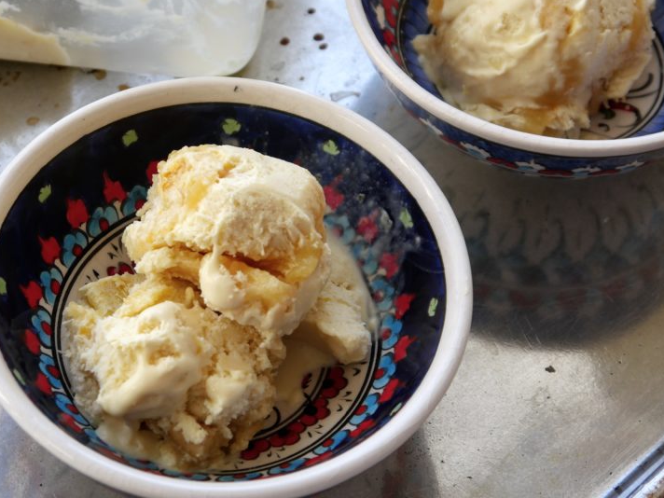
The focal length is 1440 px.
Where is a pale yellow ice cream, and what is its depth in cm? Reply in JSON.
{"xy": [204, 346], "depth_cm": 31.9}
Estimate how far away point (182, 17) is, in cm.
40.6
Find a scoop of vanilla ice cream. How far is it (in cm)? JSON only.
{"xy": [537, 28], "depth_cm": 39.1}
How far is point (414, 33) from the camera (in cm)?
42.6
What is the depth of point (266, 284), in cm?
32.1
